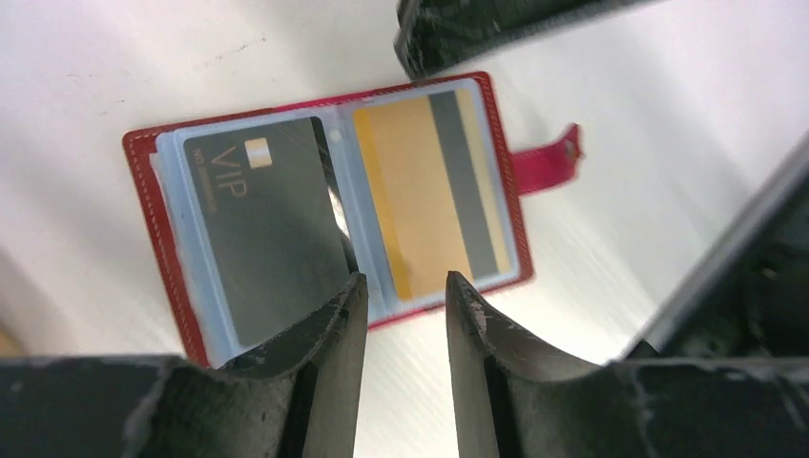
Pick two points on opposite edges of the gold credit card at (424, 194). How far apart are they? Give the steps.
Real span ≈ 5.4 cm
Opposite edges: (375, 206), (491, 179)
Span in the image = sqrt((491 - 375)^2 + (206 - 179)^2) = 119 px
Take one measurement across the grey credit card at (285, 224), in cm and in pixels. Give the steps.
Real span ≈ 5.2 cm
Opposite edges: (211, 245), (341, 209)
Span in the image = sqrt((341 - 211)^2 + (245 - 209)^2) = 135 px
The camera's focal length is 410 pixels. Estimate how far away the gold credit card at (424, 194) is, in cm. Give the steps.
Depth = focal length * real span / span in the image = 410 * 5.4 / 119 = 18.6 cm
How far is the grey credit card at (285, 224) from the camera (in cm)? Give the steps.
Depth = focal length * real span / span in the image = 410 * 5.2 / 135 = 15.8 cm
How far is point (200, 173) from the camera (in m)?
0.159
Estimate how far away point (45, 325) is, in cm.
15.7
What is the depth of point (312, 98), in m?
0.179
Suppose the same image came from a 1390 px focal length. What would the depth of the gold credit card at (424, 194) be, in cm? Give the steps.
Depth = focal length * real span / span in the image = 1390 * 5.4 / 119 = 63.1 cm
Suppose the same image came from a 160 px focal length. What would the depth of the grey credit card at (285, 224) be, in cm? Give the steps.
Depth = focal length * real span / span in the image = 160 * 5.2 / 135 = 6.2 cm
